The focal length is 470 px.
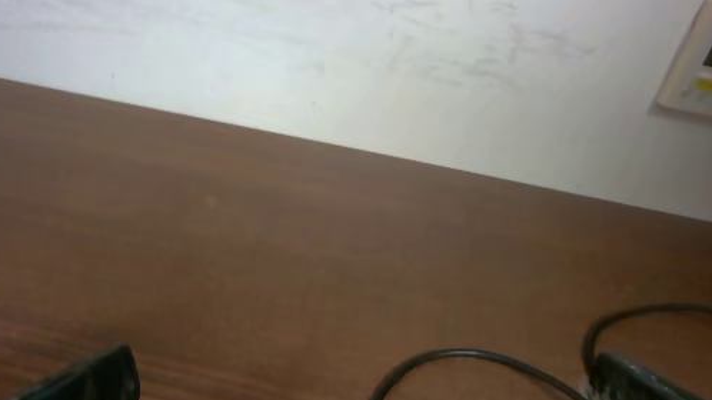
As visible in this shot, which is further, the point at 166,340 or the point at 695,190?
the point at 695,190

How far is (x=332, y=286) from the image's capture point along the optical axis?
0.38 metres

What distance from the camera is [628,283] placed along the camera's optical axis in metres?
0.46

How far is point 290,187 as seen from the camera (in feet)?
1.67

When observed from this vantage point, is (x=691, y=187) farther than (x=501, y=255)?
Yes

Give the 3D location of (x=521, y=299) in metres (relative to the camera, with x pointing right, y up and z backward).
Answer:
(0.146, -0.088, -0.404)

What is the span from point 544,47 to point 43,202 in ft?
1.80

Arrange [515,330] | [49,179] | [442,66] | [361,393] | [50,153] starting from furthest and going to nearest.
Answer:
1. [442,66]
2. [50,153]
3. [49,179]
4. [515,330]
5. [361,393]

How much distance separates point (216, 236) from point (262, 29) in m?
0.29

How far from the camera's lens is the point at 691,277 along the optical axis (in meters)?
0.49

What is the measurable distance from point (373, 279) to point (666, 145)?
17.83 inches

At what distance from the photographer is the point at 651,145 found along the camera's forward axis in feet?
1.93

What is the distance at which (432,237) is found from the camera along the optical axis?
0.47 metres

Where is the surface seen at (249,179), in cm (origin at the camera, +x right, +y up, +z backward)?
(-11.6, 2.2, -50.9)

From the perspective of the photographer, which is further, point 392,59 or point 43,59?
point 43,59

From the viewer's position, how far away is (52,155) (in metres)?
0.48

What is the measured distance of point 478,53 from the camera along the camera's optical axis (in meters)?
0.56

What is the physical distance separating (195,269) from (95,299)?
72mm

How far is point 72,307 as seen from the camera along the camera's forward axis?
313 millimetres

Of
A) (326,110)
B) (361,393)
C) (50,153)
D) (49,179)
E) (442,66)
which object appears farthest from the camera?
(326,110)

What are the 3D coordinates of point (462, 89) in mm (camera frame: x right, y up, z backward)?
(133, 138, -580)

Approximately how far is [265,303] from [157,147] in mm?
283

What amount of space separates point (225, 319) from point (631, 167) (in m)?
0.55
